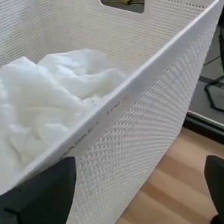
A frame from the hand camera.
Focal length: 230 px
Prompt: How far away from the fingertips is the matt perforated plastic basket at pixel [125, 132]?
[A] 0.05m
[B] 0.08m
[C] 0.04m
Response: [A]

